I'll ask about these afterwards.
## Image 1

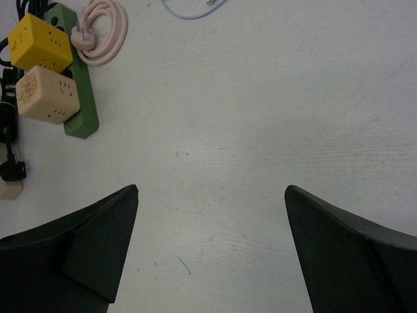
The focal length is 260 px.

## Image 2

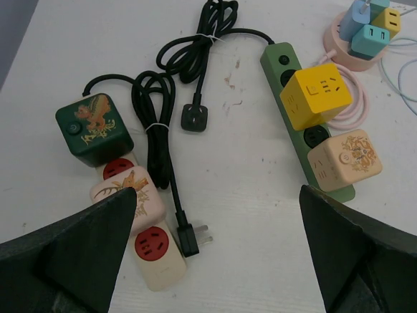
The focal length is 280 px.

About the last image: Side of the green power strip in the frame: right.
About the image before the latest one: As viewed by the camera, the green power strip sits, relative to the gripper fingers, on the left.
